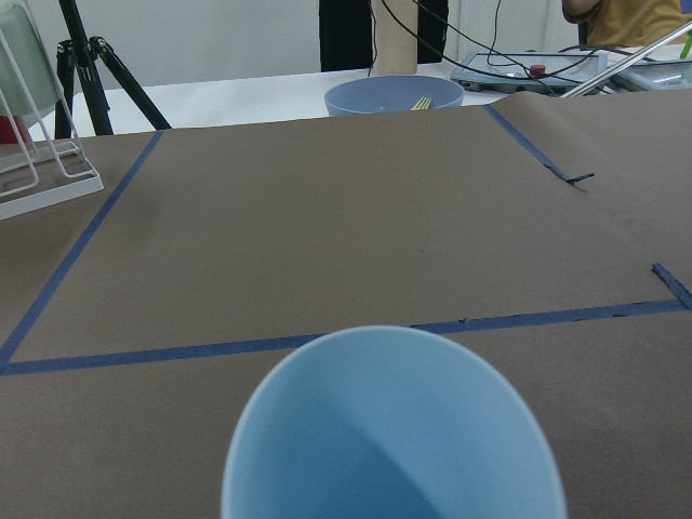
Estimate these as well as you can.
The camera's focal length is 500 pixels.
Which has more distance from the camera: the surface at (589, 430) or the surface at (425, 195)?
The surface at (425, 195).
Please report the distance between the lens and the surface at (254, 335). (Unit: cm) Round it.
Roughly 29cm.
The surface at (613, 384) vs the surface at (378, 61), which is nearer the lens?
The surface at (613, 384).
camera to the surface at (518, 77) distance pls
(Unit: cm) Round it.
Roughly 97cm.
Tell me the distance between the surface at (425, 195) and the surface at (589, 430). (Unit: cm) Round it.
Roughly 25cm.
